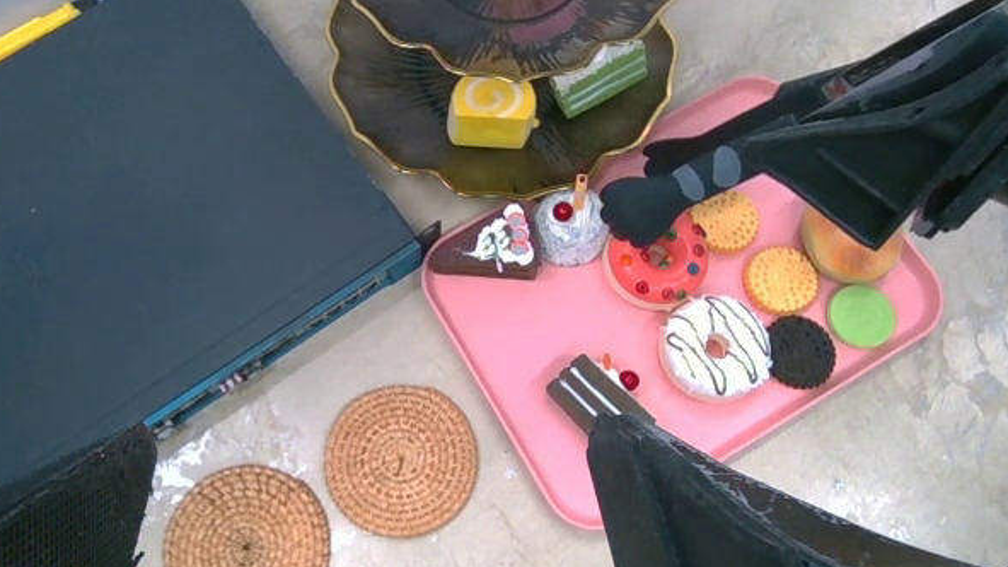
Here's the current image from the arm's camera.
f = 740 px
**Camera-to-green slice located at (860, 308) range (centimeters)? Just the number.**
48.8

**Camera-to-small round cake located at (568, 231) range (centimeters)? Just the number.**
48.3

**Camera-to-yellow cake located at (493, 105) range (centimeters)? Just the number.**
49.7

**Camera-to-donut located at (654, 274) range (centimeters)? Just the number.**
47.8

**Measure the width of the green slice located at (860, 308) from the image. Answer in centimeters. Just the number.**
4.5

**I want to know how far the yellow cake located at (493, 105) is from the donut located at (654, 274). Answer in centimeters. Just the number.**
15.5

